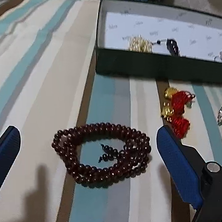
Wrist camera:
> am i right that the striped bedspread @ x=15, y=70 is further from camera than pixel x=23, y=138
a. No b. Yes
b
> Give me the range from the camera to pixel x=135, y=2.
a. 338mm b. 1217mm c. 641mm d. 2310mm
a
> Report the depth value at pixel x=135, y=4.
a. 127mm b. 339mm c. 78mm d. 208mm
b
> dist pixel x=133, y=52 to the striped bedspread @ x=15, y=70?
a. 31mm b. 142mm c. 15mm d. 66mm
b
> Depth-wise, pixel x=40, y=203 or pixel x=13, y=80: which comes first?
a. pixel x=13, y=80 b. pixel x=40, y=203
b
